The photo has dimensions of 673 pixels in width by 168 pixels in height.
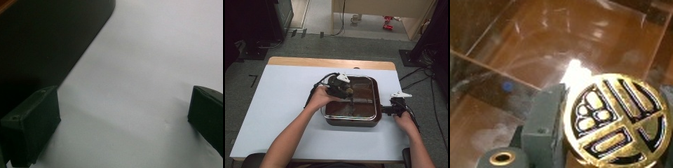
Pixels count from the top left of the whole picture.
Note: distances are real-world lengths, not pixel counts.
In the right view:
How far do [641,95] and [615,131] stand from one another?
1.5 cm

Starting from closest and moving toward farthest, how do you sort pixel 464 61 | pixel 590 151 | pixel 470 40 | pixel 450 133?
1. pixel 590 151
2. pixel 464 61
3. pixel 450 133
4. pixel 470 40

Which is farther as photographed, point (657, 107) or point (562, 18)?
point (562, 18)

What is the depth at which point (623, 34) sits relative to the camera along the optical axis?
0.23 metres

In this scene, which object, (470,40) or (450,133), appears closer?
(450,133)

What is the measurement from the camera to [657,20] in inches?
9.14

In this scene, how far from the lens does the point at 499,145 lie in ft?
0.62

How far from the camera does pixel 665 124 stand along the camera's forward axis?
0.290 feet

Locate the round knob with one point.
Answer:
(616,125)

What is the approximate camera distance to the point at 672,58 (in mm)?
218

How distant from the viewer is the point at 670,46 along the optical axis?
8.80 inches

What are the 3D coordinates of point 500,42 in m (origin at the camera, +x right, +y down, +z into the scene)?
(-0.045, -0.031, 0.230)

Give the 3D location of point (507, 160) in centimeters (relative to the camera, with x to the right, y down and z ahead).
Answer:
(-1.3, 1.8, 7.3)

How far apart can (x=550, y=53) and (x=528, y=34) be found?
0.03 metres

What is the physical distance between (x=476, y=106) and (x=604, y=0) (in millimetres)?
131

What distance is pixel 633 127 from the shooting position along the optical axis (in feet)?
0.29

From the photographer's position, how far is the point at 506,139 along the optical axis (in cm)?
19.1

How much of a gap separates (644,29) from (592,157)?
17.1 centimetres
